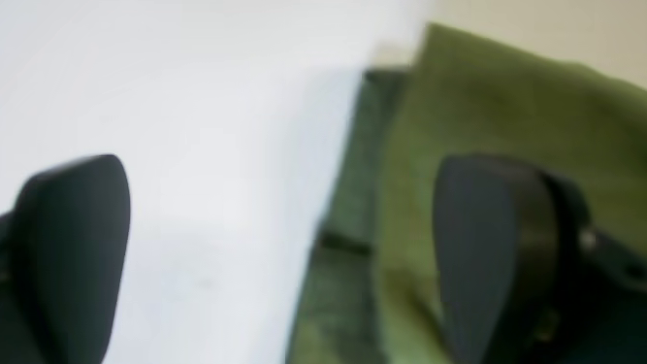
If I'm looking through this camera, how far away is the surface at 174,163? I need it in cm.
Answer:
approx. 20.2 cm
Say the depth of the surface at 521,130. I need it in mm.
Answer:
approx. 150 mm
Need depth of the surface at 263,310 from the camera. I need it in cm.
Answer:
approx. 18.6 cm
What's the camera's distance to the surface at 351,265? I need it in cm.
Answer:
approx. 17.9 cm
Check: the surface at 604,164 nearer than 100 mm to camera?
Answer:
no
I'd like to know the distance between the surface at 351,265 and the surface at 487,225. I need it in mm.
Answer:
approx. 100 mm
